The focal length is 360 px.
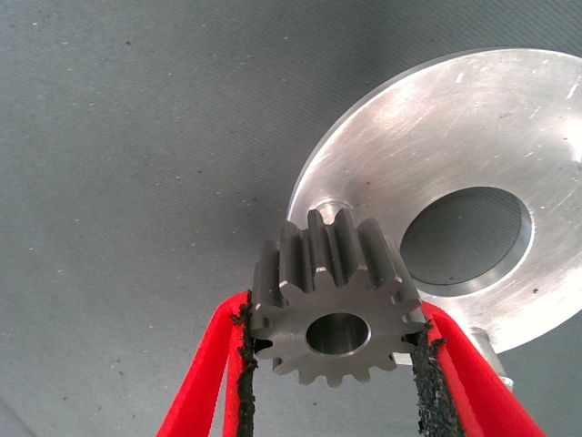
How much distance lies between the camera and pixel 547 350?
6.84 inches

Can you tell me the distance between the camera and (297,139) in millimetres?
119

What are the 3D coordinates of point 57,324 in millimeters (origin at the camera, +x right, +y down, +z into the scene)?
(-106, 46, 155)

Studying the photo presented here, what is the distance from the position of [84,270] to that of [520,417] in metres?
0.149

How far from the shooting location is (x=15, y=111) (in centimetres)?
11.1

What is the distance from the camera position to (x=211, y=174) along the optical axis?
123mm

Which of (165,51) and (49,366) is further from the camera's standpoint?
(49,366)

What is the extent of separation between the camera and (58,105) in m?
0.111

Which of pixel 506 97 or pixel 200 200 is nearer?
pixel 506 97

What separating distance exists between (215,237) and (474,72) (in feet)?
0.338

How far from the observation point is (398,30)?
10.4 cm

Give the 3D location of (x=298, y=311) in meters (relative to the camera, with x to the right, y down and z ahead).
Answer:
(0.000, 0.020, 0.080)

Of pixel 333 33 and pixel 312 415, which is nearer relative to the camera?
pixel 333 33

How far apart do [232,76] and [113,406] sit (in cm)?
17.9

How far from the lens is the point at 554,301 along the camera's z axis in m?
0.150

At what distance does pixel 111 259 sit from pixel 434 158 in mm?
126

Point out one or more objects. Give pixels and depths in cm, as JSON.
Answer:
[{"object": "shiny disc", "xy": [456, 128], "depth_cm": 11.2}, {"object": "dark grey planetary gear", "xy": [334, 272], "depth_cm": 7.9}, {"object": "carrier pin", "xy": [320, 196], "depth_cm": 12.3}]

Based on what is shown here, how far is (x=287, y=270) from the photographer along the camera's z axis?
0.078 m
